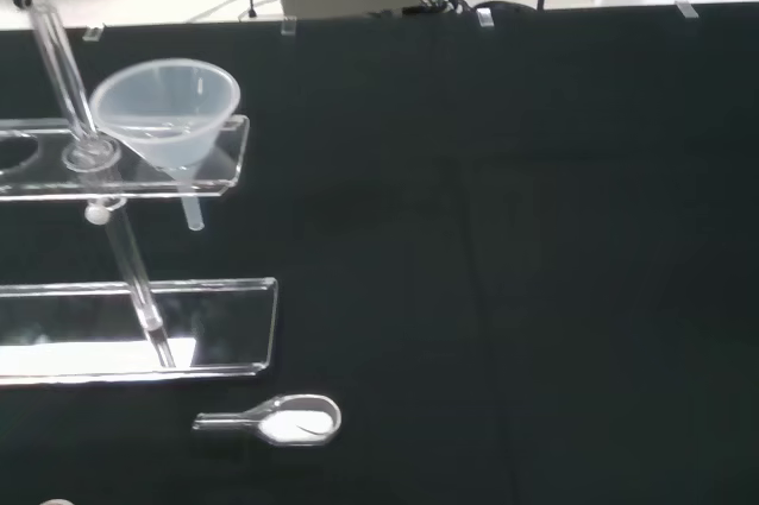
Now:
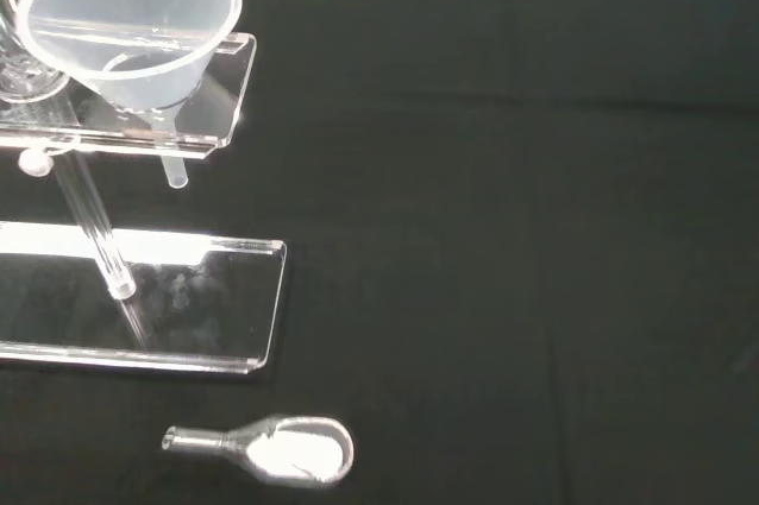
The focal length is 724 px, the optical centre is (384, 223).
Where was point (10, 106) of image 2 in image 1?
[77, 174]
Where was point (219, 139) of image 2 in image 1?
[228, 181]
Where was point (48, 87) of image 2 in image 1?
[104, 162]
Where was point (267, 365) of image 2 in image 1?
[269, 366]
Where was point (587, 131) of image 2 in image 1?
[505, 179]
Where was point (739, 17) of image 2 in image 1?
[621, 86]
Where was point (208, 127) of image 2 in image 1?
[219, 175]
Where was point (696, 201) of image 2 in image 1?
[592, 223]
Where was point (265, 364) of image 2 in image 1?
[268, 365]
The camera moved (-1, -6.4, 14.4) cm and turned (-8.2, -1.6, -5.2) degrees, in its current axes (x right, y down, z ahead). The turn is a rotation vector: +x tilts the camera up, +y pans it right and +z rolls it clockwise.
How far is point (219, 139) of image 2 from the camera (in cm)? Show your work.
Same point in image 1: (228, 181)
Lens distortion: small
Corrected for the turn = (228, 181) rotated by (8.2, 1.6, 5.2) degrees = (255, 63)
Shift in y = 63 - 139 = -76 px
Pixels from centre = 63 - 223 = -160 px
Depth = (focal length * move down - pixels from centre * move ahead) / shift = (724 * (-6.4) - (-160) * 14.4) / (-76) = (-4633.6 - (-2304)) / (-76) = -2329.6 / (-76) = 30.7 cm
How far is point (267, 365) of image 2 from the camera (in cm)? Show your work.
Same point in image 1: (269, 366)
Lens distortion: small
Corrected for the turn = (269, 366) rotated by (8.2, 1.6, 5.2) degrees = (284, 251)
Shift in y = 251 - 365 = -114 px
Pixels from centre = 251 - 223 = 28 px
Depth = (focal length * move down - pixels from centre * move ahead) / shift = (724 * (-6.4) - 28 * 14.4) / (-114) = (-4633.6 - 403.2) / (-114) = -5036.8 / (-114) = 44.2 cm
